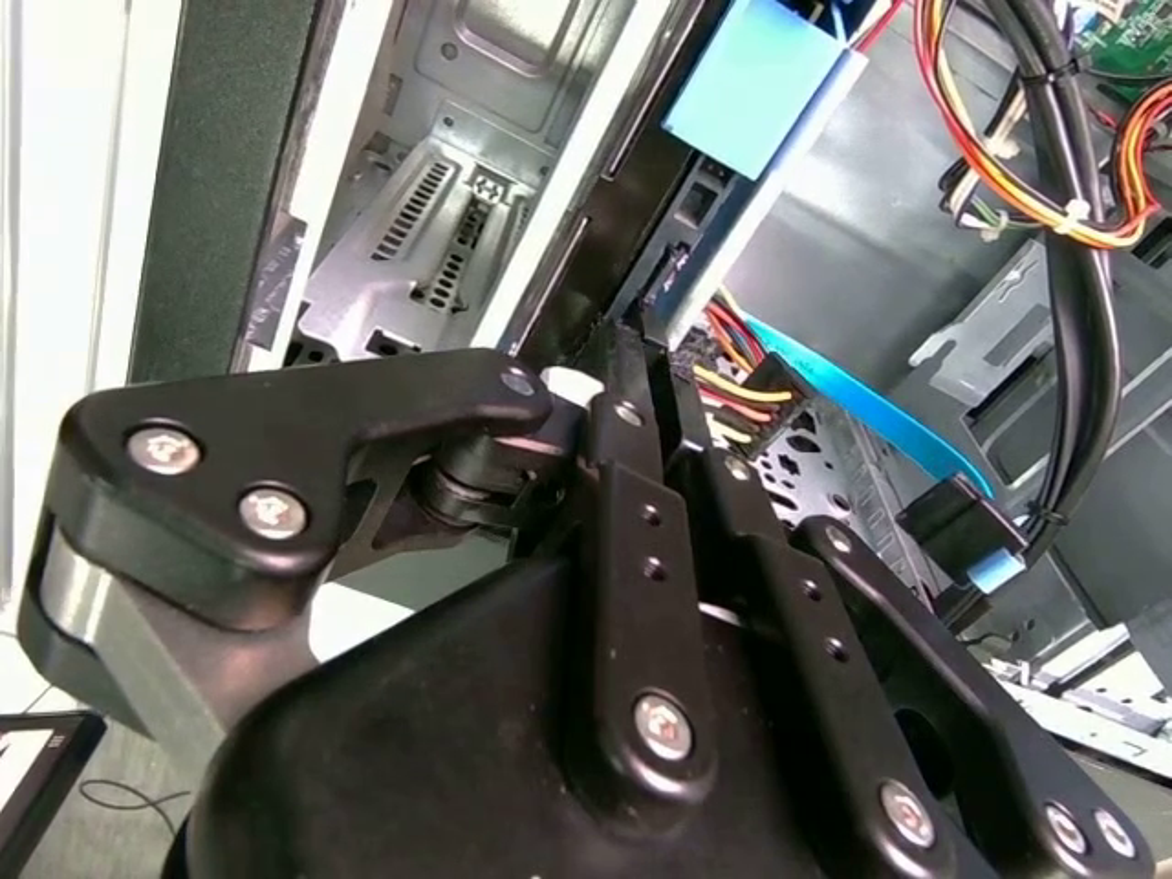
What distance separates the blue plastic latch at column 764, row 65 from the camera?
123 millimeters
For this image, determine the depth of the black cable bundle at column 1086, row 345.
203 millimeters
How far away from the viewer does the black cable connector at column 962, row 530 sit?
127 millimeters
